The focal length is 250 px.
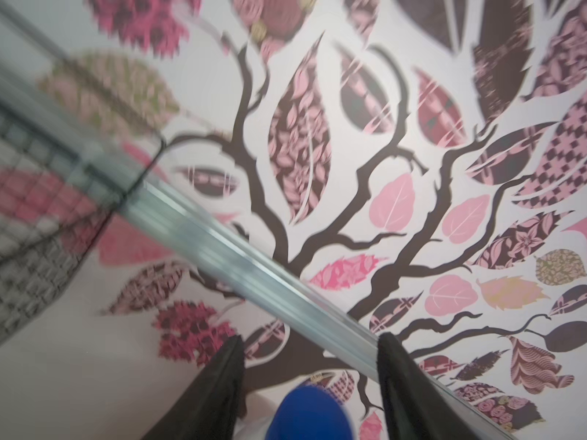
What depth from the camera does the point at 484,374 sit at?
33.3cm

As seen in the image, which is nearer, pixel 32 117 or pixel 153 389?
pixel 32 117

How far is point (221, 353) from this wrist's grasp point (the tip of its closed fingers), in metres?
0.03

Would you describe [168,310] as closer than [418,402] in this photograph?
No

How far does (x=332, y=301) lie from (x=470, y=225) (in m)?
0.17

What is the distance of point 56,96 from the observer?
187 mm

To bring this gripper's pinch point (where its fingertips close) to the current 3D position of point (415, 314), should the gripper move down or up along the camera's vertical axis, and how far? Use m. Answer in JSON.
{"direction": "down", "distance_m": 0.057}

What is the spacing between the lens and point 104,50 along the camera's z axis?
0.593 ft

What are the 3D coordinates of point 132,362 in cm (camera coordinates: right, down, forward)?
(-16.7, 13.9, 27.6)

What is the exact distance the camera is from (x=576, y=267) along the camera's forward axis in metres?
0.28

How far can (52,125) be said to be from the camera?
0.525 feet

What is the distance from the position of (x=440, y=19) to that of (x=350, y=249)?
0.662 feet

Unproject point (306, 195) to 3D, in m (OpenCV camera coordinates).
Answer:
(0.013, -0.022, 0.229)

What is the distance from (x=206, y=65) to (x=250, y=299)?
0.18 m

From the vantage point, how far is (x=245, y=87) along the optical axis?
0.20m

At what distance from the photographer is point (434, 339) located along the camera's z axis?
304 millimetres

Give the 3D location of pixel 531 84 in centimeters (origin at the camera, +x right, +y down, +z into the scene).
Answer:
(22.1, -11.7, 20.9)

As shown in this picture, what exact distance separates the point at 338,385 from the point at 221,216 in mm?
253

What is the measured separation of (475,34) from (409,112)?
0.08 m

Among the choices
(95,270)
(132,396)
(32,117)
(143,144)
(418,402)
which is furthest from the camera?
(132,396)

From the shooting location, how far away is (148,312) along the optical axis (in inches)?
10.20

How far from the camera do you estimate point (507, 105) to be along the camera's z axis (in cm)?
21.3

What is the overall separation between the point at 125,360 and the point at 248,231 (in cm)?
18.7

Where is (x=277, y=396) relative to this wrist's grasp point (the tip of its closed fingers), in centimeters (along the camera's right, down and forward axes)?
(-2.3, 15.8, 22.1)

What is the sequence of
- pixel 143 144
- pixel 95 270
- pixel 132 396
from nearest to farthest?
pixel 143 144
pixel 95 270
pixel 132 396

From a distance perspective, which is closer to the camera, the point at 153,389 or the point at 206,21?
the point at 206,21

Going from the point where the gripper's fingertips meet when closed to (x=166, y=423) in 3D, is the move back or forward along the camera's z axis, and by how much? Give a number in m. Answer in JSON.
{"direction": "back", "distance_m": 0.035}
